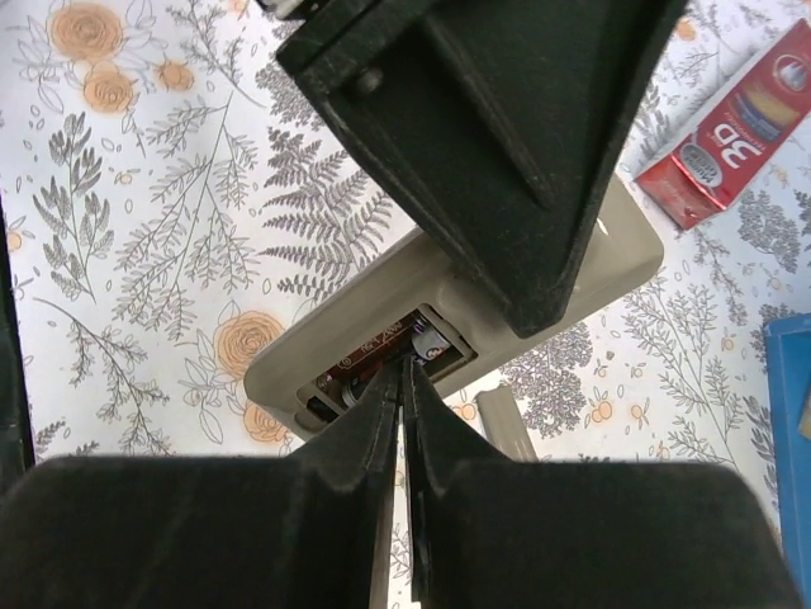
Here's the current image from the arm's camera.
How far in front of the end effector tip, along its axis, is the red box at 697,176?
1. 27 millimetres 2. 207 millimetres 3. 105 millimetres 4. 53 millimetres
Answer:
2. 207 millimetres
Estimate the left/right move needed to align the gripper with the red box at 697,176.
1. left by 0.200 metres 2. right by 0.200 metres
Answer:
2. right by 0.200 metres
